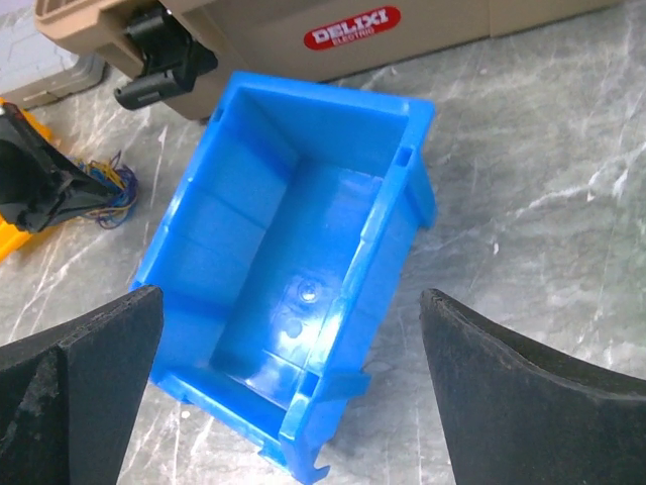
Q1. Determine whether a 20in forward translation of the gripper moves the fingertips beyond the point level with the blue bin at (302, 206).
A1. Yes.

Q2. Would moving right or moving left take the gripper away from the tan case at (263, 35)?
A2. right

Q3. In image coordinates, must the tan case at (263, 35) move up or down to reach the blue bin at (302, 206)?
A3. down

